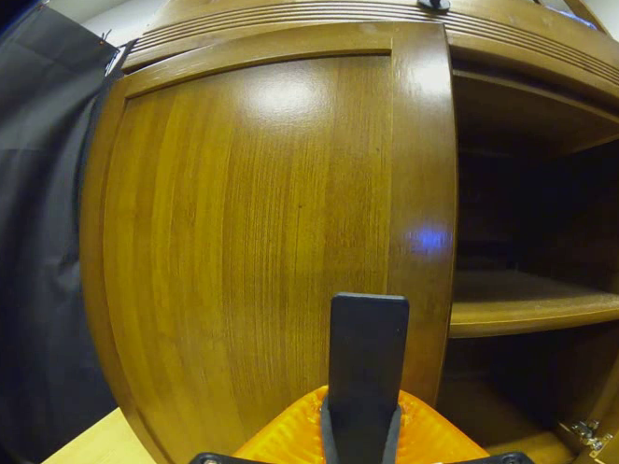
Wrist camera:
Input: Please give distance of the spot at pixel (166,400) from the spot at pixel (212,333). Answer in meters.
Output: Best guess: 0.106 meters.
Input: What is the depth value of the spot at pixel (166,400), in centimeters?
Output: Somewhere near 19.7 centimeters.
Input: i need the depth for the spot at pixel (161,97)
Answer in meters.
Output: It's about 0.198 meters away.
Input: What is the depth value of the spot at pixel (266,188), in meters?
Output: It's about 0.173 meters away.
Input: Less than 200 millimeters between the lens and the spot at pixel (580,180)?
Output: Nope.
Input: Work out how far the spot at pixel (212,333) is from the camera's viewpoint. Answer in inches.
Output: It's roughly 7.2 inches from the lens.
